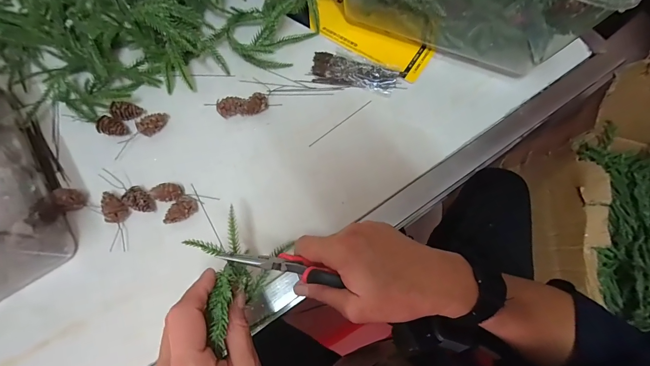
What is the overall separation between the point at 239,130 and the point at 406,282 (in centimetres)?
27.2

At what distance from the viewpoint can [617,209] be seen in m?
0.937

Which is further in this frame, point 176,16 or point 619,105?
point 619,105

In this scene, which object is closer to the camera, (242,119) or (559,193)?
(242,119)

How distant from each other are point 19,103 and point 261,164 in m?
0.318

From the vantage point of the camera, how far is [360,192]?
380 millimetres

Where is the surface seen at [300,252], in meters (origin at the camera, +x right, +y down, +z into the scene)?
(-0.021, 0.061, 0.279)

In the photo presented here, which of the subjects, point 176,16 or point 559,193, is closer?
point 176,16

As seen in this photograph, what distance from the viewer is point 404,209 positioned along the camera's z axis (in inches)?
14.89

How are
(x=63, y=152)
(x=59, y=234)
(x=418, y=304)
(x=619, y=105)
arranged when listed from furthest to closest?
(x=619, y=105), (x=63, y=152), (x=59, y=234), (x=418, y=304)

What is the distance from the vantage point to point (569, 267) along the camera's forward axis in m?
0.660

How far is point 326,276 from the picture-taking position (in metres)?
0.251

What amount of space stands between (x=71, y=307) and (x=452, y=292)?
38.3 cm

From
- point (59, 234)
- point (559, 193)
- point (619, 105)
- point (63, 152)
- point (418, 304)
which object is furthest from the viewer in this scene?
point (619, 105)

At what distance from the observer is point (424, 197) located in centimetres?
37.8

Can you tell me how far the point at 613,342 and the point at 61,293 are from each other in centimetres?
51.3

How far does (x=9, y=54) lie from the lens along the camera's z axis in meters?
0.427

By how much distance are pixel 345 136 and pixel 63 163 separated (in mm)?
343

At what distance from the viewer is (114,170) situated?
382 mm

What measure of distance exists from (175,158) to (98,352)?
0.219 meters

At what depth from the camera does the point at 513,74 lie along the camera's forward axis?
0.415 m

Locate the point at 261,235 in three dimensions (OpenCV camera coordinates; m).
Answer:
(-0.071, 0.059, 0.361)

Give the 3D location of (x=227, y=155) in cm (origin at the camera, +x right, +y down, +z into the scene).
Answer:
(-11.8, -3.3, 39.1)
